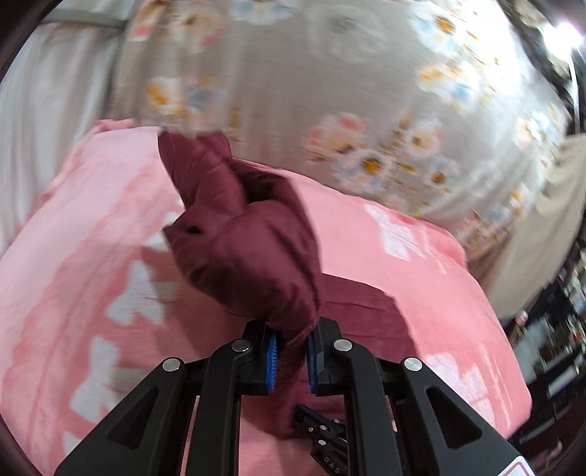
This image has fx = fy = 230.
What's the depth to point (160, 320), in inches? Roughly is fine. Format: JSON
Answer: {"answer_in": 10}
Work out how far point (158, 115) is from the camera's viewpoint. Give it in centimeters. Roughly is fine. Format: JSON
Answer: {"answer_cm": 53}
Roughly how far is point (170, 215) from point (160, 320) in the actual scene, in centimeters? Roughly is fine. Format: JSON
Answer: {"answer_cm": 24}
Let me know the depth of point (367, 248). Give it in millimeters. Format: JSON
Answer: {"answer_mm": 599}
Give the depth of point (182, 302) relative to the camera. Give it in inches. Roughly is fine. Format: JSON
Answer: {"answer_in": 12}
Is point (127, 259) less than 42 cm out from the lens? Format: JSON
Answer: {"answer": true}
